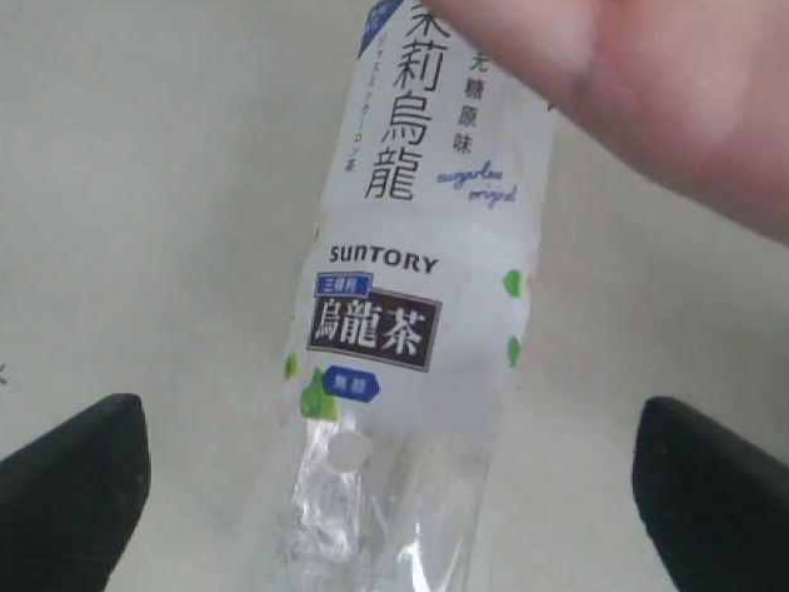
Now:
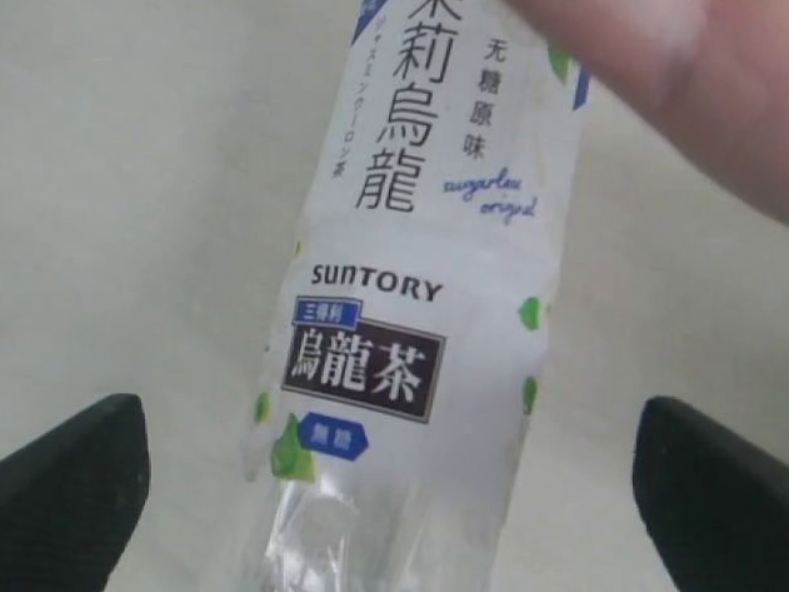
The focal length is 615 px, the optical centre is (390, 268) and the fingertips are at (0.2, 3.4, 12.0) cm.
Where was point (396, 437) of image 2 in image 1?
[402, 383]
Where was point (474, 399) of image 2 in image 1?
[466, 353]
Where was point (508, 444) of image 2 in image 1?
[496, 390]
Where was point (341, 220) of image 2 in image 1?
[354, 208]
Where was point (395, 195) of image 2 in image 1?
[397, 186]
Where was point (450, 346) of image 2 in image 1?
[445, 309]
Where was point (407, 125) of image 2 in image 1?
[406, 127]
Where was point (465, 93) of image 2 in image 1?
[454, 99]
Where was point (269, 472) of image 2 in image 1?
[299, 415]
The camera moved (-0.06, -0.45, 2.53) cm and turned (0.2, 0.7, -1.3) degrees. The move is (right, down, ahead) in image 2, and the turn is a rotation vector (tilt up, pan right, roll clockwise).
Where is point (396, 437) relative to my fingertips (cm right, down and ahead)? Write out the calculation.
Match in image 1: (402, 383)
Lens distortion: small
Corrected for the turn = (402, 383) rotated by (-0.2, -0.7, 1.3) degrees = (392, 385)
Shift in y = 385 - 437 = -52 px
Pixels from centre = 385 - 268 = 117 px
Depth = (focal length * move down - pixels from centre * move ahead) / shift = (615 * (-0.45) - 117 * 2.53) / (-52) = (-276.75 - 296.01) / (-52) = -572.76 / (-52) = 11.0 cm
Right of the camera = (x - centre x) * depth / focal length = (396 - 390) * 11.0 / 615 = 0.1 cm
Down from the camera = (y - centre y) * depth / focal length = (437 - 268) * 11.0 / 615 = 3.0 cm
Offset = (right, down, depth) - fingertips = (0.1, 3.0, 11.0) - (0.2, 3.4, 12.0) = (-0.1, -0.4, -1.0) cm
Between the fingers? yes
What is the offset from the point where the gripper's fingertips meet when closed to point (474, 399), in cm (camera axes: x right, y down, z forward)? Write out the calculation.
Match in image 1: (466, 353)
Lens distortion: small
Corrected for the turn = (466, 353) rotated by (-0.2, -0.7, 1.3) degrees = (456, 357)
Shift in y = 357 - 399 = -42 px
Pixels from centre = 357 - 268 = 89 px
Depth = (focal length * move down - pixels from centre * move ahead) / shift = (615 * (-0.45) - 89 * 2.53) / (-42) = (-276.75 - 225.17) / (-42) = -501.92 / (-42) = 12.0 cm
Right of the camera = (x - centre x) * depth / focal length = (474 - 390) * 12.0 / 615 = 1.6 cm
Down from the camera = (y - centre y) * depth / focal length = (399 - 268) * 12.0 / 615 = 2.6 cm
Offset = (right, down, depth) - fingertips = (1.6, 2.6, 12.0) - (0.2, 3.4, 12.0) = (1.4, -0.8, 0.0) cm
Between the fingers? yes
